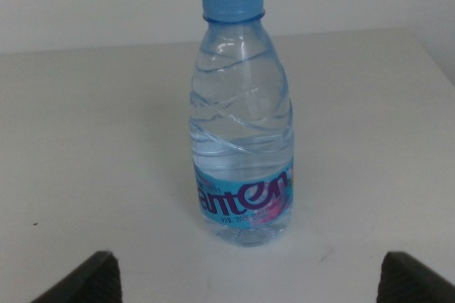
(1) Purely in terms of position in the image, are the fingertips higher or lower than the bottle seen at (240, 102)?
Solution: lower
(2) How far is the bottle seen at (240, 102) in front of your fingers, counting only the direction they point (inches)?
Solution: 6
